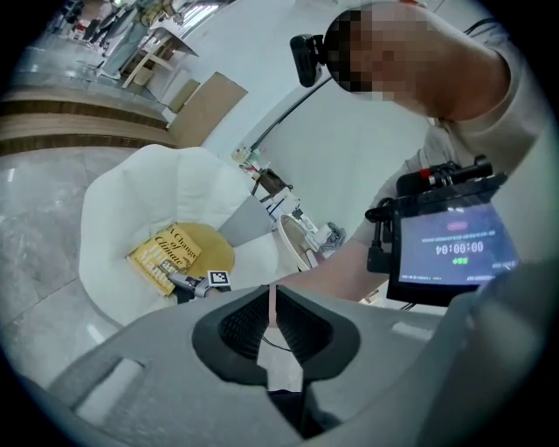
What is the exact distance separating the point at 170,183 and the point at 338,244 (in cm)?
142.2

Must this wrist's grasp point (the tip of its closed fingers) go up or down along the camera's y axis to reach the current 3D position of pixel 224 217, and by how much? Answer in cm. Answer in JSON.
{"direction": "up", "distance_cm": 7.7}

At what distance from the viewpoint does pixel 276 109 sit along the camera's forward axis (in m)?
1.074

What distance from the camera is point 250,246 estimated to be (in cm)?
73.1

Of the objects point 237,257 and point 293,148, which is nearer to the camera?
point 237,257

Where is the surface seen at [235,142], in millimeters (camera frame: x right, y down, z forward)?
(-435, -821, 1215)

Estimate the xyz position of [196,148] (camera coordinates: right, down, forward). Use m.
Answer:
(-0.399, -0.363, 0.547)

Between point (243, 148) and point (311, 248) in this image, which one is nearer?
point (311, 248)

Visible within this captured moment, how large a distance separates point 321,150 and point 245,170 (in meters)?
0.837

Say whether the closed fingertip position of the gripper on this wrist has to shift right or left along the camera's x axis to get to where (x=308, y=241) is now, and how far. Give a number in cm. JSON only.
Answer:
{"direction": "right", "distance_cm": 24.4}

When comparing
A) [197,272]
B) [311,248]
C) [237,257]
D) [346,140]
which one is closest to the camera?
[197,272]

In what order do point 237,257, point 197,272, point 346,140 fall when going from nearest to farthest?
1. point 197,272
2. point 237,257
3. point 346,140

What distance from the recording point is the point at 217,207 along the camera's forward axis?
0.698 meters

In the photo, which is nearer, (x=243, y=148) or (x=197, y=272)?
(x=197, y=272)

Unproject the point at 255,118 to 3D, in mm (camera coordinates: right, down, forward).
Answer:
(-220, -1039, 1115)

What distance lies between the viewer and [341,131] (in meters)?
1.182

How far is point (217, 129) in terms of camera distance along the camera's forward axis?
47.78 inches

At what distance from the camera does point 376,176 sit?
3.950ft

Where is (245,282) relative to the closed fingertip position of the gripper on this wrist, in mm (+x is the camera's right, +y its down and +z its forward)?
(-153, 224, 456)

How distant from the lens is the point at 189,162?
529 millimetres

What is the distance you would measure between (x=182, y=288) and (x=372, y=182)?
172.0 centimetres

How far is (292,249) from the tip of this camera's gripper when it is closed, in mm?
610

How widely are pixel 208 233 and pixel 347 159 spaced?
57.28 inches

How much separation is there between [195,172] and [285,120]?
4.134ft

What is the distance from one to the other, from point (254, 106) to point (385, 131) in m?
1.449

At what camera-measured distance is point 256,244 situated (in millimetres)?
752

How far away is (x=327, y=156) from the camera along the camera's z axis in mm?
1285
